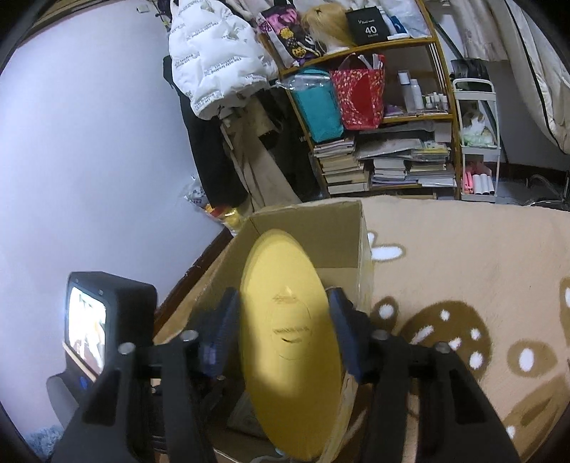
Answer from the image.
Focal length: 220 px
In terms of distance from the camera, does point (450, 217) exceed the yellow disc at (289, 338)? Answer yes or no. Yes
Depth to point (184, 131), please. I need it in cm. Approx. 99.0 centimetres
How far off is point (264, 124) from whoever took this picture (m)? Approx. 0.915 metres
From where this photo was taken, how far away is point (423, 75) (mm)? Approx. 641 millimetres
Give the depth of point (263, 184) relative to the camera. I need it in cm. Approx. 104.3 centimetres
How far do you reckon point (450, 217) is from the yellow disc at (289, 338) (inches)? Approx. 12.5 inches
